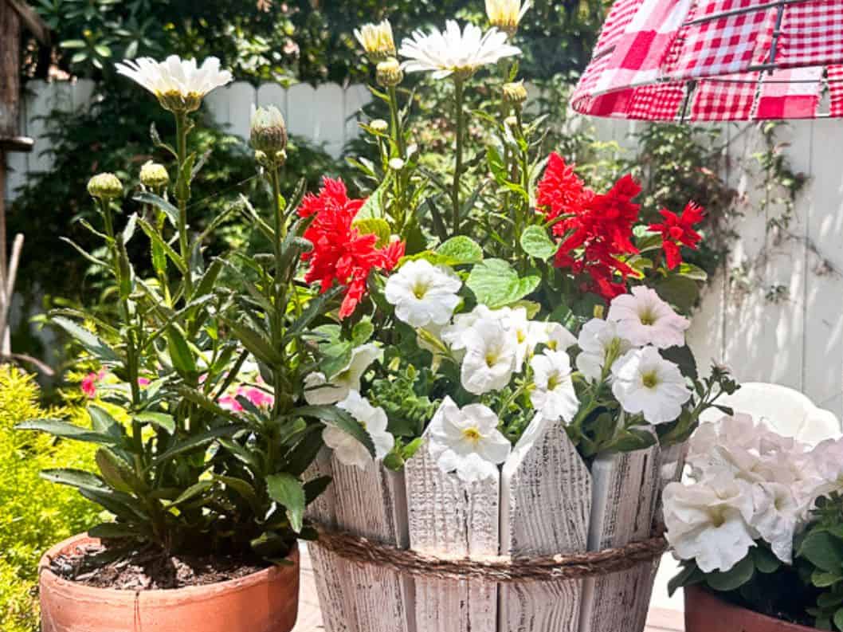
At full length, the rope tied around planter at (x=492, y=567) measures close to 0.29m.
The width across the red salvia flower at (x=343, y=245) works out to 0.08m.
The estimate for the length of the terracotta pot rim at (x=156, y=594) is 0.21m.
In camera coordinates, the rope tied around planter at (x=492, y=567) has a depth of 1.14m.
